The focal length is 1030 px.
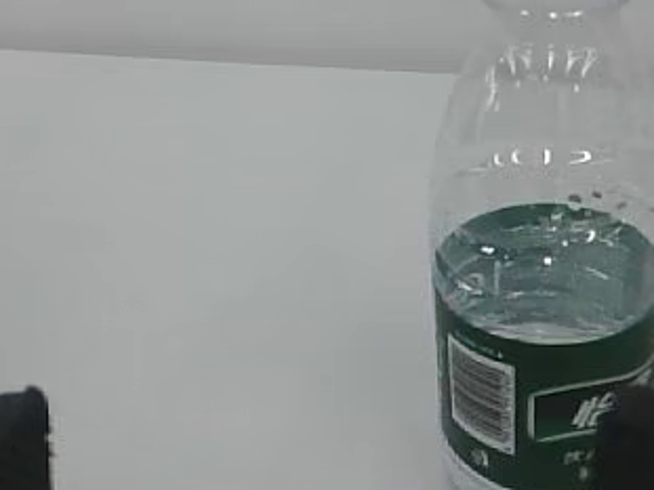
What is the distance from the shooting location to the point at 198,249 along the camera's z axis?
43.2 cm

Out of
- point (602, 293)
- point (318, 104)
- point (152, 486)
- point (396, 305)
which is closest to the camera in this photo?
point (602, 293)

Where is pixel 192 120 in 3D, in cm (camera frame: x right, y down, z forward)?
(-6.9, -6.4, 52.8)

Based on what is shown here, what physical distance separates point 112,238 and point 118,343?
72mm

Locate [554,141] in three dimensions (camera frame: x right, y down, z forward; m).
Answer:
(0.053, -0.024, 0.239)

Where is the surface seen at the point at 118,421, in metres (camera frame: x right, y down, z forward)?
(-0.070, 0.060, 0.351)

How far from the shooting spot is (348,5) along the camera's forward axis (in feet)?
1.848

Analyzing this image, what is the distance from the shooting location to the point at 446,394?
0.292 m

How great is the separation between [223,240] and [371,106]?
132mm

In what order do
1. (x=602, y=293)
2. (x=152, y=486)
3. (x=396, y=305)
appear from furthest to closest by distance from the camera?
(x=396, y=305) → (x=152, y=486) → (x=602, y=293)

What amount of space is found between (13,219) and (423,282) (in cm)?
19.0

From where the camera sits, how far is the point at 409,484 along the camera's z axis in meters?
0.318

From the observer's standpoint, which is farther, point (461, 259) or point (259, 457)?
point (259, 457)

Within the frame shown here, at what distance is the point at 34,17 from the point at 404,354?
0.371 metres

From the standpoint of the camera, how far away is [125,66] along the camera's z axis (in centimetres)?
59.0

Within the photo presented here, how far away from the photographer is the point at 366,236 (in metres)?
0.432

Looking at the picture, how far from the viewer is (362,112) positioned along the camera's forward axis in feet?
1.718

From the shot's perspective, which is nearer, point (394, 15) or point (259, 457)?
point (259, 457)

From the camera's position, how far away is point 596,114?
23.3 cm

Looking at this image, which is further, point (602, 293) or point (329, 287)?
point (329, 287)

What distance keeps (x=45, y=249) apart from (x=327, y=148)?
0.141m

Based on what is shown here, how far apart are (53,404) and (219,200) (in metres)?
0.136

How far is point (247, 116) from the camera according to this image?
1.733 feet
